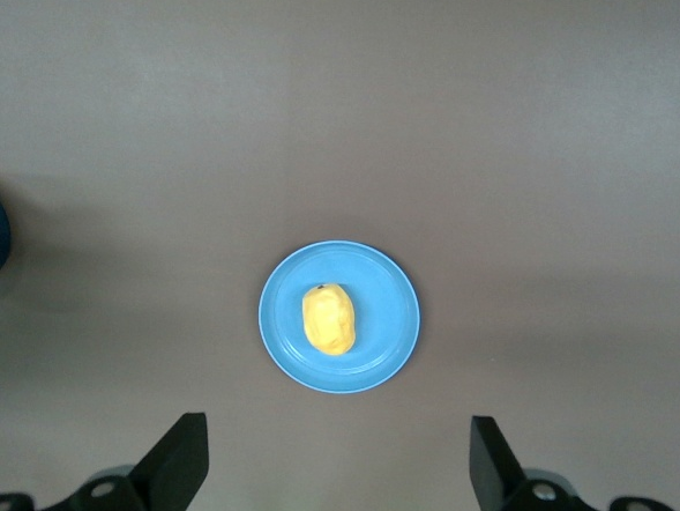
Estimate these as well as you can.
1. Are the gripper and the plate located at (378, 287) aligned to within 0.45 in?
nope
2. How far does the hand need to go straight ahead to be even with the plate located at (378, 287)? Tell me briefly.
15.5 in more.
